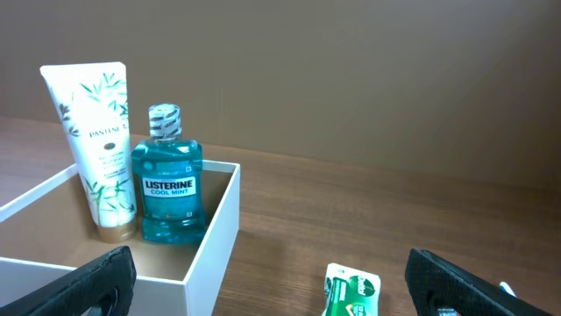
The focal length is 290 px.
**Which is the farther of the white Pantene tube and the bottle from the gripper's fingertips?**
white Pantene tube

**I need the box near <49, 240> at the bottle. Do I move it left or right in the picture?**
right

**Should the white Pantene tube go down or up in the frame in order to reach the box near <49, 240>?**
down

**Does forward motion of 40cm put the gripper's fingertips on the far side of the point level with the box near <49, 240>? Return a boolean.**
true

